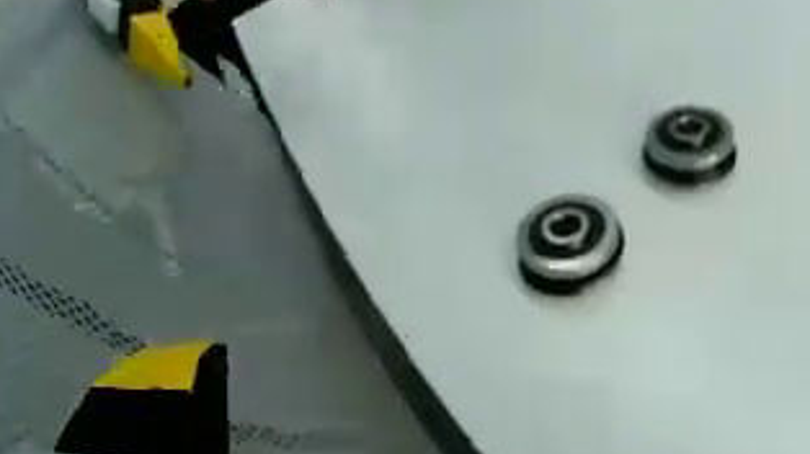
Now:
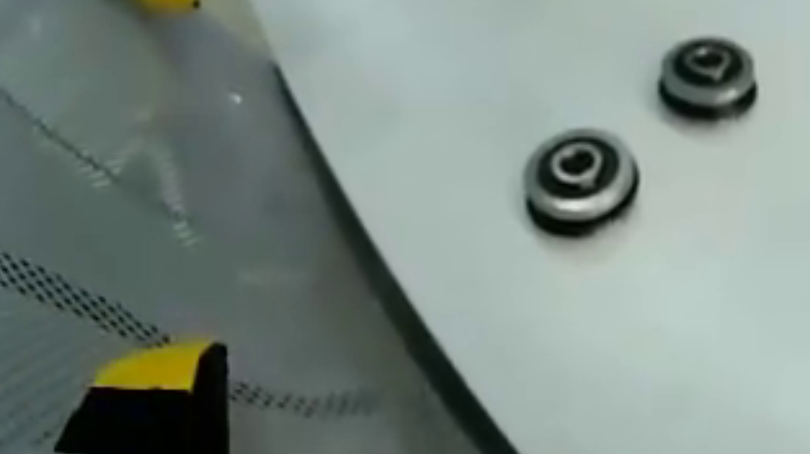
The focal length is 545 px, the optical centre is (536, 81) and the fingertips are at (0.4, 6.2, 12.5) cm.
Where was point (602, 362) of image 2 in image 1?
[594, 412]
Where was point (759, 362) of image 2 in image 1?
[745, 410]
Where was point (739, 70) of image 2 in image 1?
[719, 137]
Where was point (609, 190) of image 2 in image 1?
[596, 251]
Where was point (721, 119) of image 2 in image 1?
[702, 183]
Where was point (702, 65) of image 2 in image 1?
[683, 132]
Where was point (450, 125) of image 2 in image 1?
[443, 189]
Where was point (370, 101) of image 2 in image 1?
[367, 166]
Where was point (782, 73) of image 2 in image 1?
[762, 135]
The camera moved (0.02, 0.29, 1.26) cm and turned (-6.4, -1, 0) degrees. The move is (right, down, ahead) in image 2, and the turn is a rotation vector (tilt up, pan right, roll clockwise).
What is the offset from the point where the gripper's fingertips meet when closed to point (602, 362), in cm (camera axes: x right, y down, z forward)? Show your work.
Match in image 1: (594, 412)
Lens distortion: too large to triangulate
Depth by eye ≈ 16.0 cm
Right of the camera ≈ 2.2 cm
Down from the camera ≈ 9.1 cm
From the fingertips = (right, down, depth) − fingertips = (2.2, 9.1, 16.0) − (0.4, 6.2, 12.5) = (1.8, 2.9, 3.5) cm
If I closed now, would that point be between the fingertips? no
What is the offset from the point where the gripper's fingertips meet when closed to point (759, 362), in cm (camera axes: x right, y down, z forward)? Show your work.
Match in image 1: (745, 410)
Lens distortion: too large to triangulate
Depth by eye ≈ 14.7 cm
Right of the camera ≈ 7.1 cm
Down from the camera ≈ 9.0 cm
From the fingertips = (right, down, depth) − fingertips = (7.1, 9.0, 14.7) − (0.4, 6.2, 12.5) = (6.7, 2.8, 2.2) cm
If I closed now, would that point be between the fingertips? no
